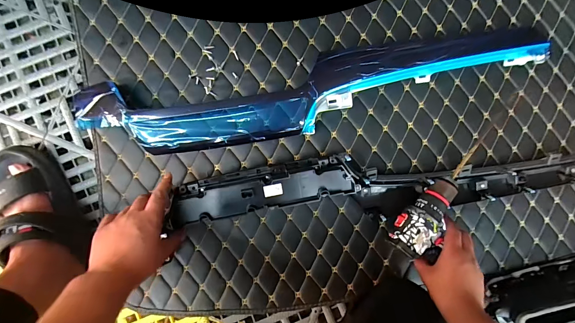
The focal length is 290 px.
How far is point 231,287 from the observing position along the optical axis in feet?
1.75

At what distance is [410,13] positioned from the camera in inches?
21.73

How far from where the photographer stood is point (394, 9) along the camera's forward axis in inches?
21.66

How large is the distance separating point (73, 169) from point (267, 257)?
402mm

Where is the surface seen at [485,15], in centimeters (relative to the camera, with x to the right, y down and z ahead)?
(38.5, -28.3, 55.7)

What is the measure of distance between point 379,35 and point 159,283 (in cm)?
62.1

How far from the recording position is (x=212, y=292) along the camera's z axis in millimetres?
531

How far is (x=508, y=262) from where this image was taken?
55.7cm

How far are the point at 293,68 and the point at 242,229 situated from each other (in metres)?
0.32

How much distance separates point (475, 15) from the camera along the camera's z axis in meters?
0.56

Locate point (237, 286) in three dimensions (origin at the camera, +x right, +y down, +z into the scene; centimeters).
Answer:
(-9.3, 23.4, 53.4)

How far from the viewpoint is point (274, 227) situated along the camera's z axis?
53.8 centimetres

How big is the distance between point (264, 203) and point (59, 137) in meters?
0.41

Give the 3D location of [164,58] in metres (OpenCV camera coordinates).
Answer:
(-0.230, -0.191, 0.531)

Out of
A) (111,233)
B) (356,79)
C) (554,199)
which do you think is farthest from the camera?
(554,199)

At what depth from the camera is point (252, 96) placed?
0.54m

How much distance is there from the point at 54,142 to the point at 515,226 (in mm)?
895

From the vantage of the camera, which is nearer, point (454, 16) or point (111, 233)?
point (111, 233)

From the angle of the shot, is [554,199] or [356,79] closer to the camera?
[356,79]

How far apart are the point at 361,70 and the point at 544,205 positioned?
445mm

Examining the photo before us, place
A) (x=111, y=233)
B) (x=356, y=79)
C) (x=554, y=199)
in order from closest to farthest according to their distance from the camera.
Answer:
1. (x=111, y=233)
2. (x=356, y=79)
3. (x=554, y=199)

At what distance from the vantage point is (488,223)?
555 millimetres
